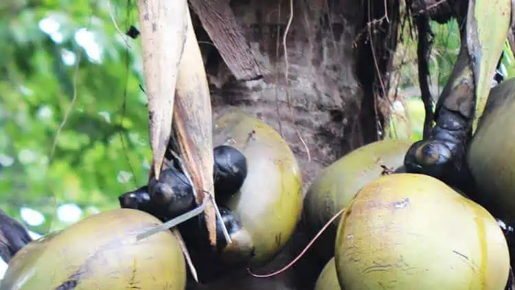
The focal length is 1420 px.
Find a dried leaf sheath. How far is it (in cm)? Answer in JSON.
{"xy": [195, 127], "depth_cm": 247.0}
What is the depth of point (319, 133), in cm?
288.2
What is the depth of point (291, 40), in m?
2.883
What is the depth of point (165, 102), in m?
2.411
